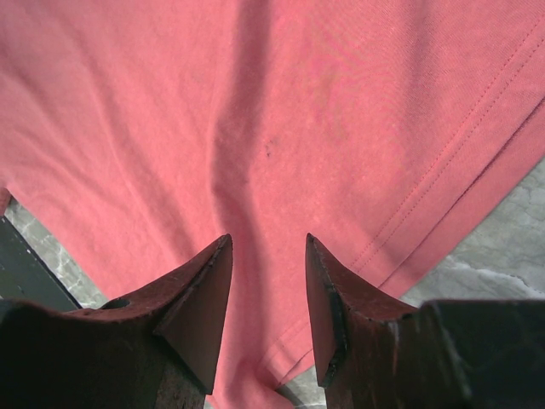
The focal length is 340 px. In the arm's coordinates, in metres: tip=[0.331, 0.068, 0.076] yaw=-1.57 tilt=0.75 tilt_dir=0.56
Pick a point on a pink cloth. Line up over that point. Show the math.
Pink cloth: at (371, 125)
Going straight down, the gripper lands at: (318, 209)
Error right in the image ≈ 0.029 m
Error up in the image ≈ 0.050 m
Image right, in the arm's axes = (cos(yaw), sin(yaw)) = (cos(-1.57), sin(-1.57)) = (0.001, -1.000)
Image up, in the arm's axes = (-sin(yaw), cos(yaw)) = (1.000, 0.001)
Move = error right * image right + error up * image up = 0.029 * (0.001, -1.000) + 0.050 * (1.000, 0.001) = (0.050, -0.029) m
New position = tip + move = (0.331, 0.068) + (0.050, -0.029) = (0.381, 0.039) m
Length of the move = sqrt(0.050^2 + (-0.029)^2) = 0.058 m
Lined up already (within 0.02 m)? 0.058 >= 0.02, so no
